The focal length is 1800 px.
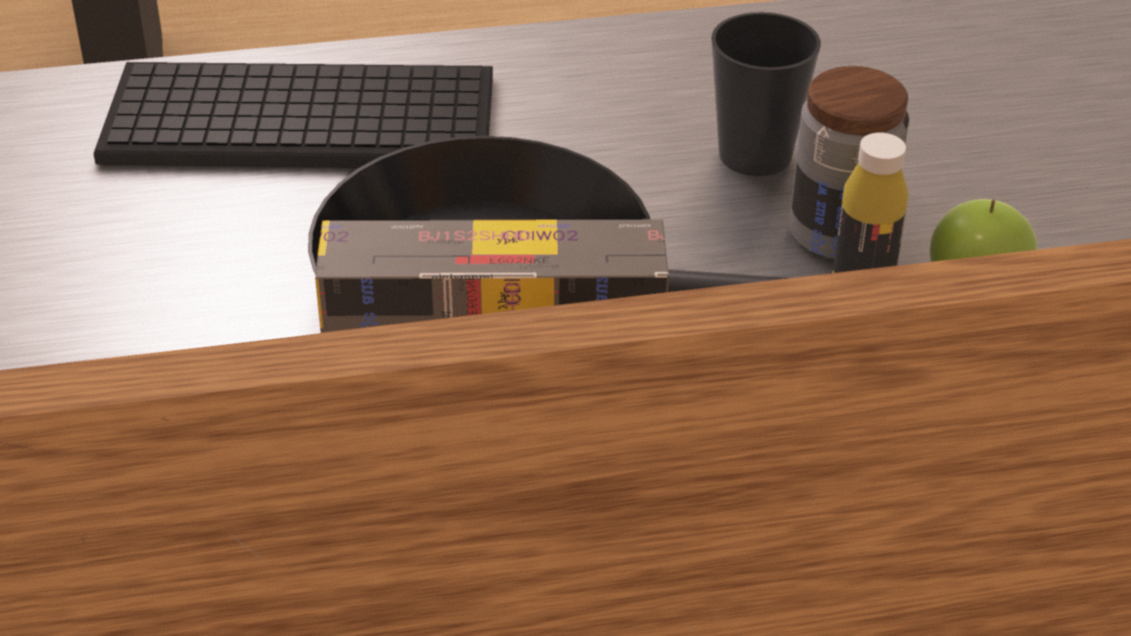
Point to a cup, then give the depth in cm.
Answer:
[761,93], 131.9 cm

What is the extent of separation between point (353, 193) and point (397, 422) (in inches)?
31.27

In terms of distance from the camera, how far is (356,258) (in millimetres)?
1038

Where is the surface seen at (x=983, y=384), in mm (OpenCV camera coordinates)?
(129, 21, 556)

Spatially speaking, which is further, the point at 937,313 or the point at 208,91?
the point at 208,91

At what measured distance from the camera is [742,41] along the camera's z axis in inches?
54.02

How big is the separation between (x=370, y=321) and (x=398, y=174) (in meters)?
0.296

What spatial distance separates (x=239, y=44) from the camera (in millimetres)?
3299

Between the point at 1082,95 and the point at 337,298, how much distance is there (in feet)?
2.379

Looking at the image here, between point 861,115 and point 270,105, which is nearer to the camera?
point 861,115

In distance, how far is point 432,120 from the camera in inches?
55.24

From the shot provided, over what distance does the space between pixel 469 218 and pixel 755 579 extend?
0.762 m

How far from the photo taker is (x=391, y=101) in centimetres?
142.3

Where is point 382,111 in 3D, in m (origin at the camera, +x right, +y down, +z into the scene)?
(-0.145, -0.163, 1.417)

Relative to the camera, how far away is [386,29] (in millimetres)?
3344

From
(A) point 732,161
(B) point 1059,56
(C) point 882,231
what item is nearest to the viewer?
(C) point 882,231

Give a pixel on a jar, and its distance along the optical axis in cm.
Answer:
(837, 145), 123.3 cm

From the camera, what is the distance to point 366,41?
4.997 ft

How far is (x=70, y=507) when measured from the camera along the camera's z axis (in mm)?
516
